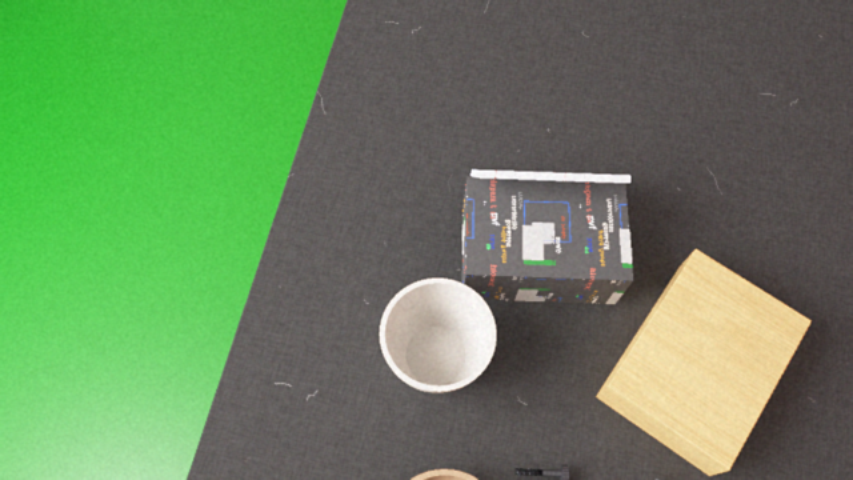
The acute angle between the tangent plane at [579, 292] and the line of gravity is 0°.
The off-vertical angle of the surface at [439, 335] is 90°.
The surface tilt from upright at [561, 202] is 90°.
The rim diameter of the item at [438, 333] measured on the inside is 8.4 cm.
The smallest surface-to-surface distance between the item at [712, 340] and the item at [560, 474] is 6.4 cm.
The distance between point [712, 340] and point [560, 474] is 16.7 cm.
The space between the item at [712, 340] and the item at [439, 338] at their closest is 10.0 cm.
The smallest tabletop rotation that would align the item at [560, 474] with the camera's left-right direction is 3°.
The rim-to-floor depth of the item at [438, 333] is 6.9 cm.
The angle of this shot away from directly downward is 23°.
